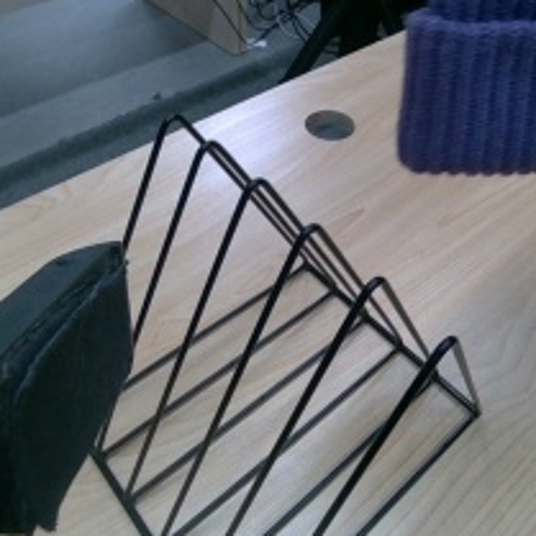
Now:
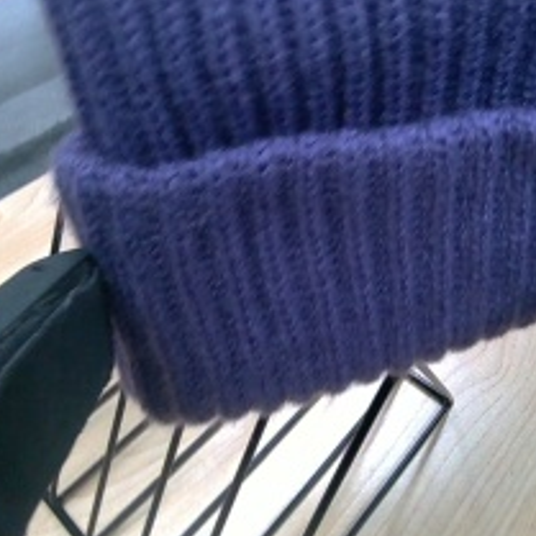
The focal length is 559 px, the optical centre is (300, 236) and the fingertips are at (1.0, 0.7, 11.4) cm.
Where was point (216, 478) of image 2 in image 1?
[249, 456]
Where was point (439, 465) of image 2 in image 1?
[462, 471]
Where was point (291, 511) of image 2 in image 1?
[313, 496]
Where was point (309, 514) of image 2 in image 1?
[329, 501]
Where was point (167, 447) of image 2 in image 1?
[213, 416]
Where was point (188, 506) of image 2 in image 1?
[221, 477]
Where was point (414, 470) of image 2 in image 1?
[437, 470]
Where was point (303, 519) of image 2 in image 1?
[325, 504]
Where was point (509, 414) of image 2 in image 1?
[535, 430]
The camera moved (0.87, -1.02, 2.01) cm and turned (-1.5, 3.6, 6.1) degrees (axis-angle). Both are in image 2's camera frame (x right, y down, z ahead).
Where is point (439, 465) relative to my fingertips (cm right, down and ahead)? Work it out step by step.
Same point in image 1: (462, 471)
Lens distortion: small
With the camera's turn undone = (462, 471) rotated by (1.5, -3.6, -6.1) degrees = (446, 434)
Disparity in y = 434 - 465 = -31 px
Pixels from centre = 434 - 236 = 198 px
Depth = (focal length * move down - pixels from centre * move ahead) / disparity = (559 * (-1.02) - 198 * 2.01) / (-31) = (-570.18 - 397.98) / (-31) = -968.16 / (-31) = 31.2 cm
Right of the camera = (x - centre x) * depth / focal length = (439 - 300) * 31.2 / 559 = 7.8 cm
Down from the camera = (y - centre y) * depth / focal length = (465 - 236) * 31.2 / 559 = 12.8 cm
Offset = (right, down, depth) - fingertips = (7.8, 12.8, 31.2) - (1.0, 0.7, 11.4) = (6.8, 12.1, 19.8) cm
Between the fingers? no
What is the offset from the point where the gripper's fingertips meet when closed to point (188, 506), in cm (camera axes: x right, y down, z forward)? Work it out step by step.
Same point in image 1: (221, 477)
Lens distortion: small
With the camera's turn undone = (221, 477) rotated by (1.5, -3.6, -6.1) degrees = (211, 471)
Disparity in y = 471 - 506 = -35 px
Pixels from centre = 471 - 236 = 235 px
Depth = (focal length * move down - pixels from centre * move ahead) / disparity = (559 * (-1.02) - 235 * 2.01) / (-35) = (-570.18 - 472.35) / (-35) = -1042.53 / (-35) = 29.8 cm
Right of the camera ≈ -6.0 cm
Down from the camera ≈ 14.5 cm
Offset = (right, down, depth) - fingertips = (-6.0, 14.5, 29.8) - (1.0, 0.7, 11.4) = (-7.0, 13.8, 18.4) cm
Between the fingers? no
